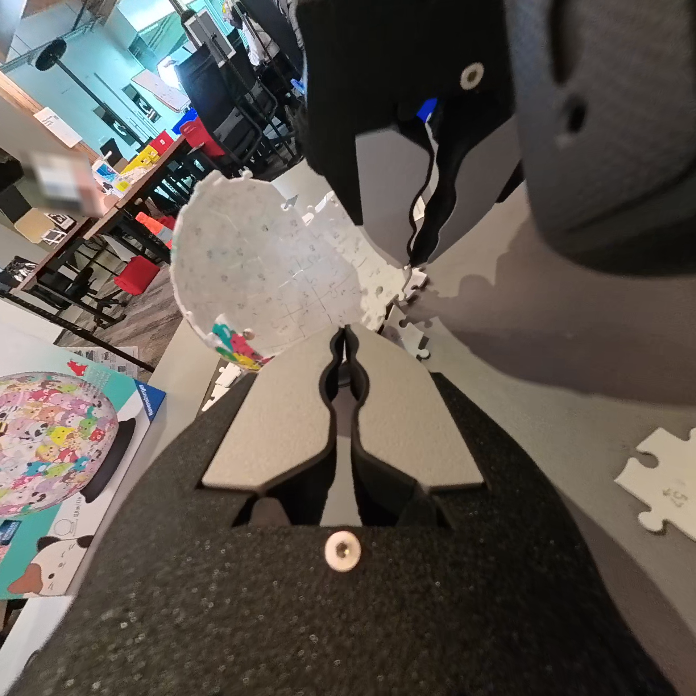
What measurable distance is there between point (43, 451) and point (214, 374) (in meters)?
0.151

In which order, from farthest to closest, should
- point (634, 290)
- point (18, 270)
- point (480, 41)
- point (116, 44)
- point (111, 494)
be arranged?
1. point (116, 44)
2. point (18, 270)
3. point (111, 494)
4. point (634, 290)
5. point (480, 41)

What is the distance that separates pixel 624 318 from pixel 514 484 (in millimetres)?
125

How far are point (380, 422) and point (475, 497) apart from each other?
0.089 ft

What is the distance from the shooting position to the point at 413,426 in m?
0.077

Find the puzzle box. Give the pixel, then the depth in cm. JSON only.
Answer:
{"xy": [56, 452], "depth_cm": 26.5}

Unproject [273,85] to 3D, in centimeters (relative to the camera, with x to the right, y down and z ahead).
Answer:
(-87.6, -310.7, 345.0)

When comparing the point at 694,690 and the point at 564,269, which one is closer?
the point at 694,690

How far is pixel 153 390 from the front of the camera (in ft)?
1.117

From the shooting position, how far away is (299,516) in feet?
0.555

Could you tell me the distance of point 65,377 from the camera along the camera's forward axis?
278mm

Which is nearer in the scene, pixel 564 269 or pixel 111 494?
pixel 564 269

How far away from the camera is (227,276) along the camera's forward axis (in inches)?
7.15

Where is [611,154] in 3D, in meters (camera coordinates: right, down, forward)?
(0.030, -0.022, 0.033)

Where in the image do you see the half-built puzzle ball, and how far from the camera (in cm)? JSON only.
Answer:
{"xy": [271, 271], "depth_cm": 21.3}

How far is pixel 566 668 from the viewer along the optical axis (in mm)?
38

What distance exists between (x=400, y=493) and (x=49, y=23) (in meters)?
8.083

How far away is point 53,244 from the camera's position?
3241mm

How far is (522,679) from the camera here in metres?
0.037
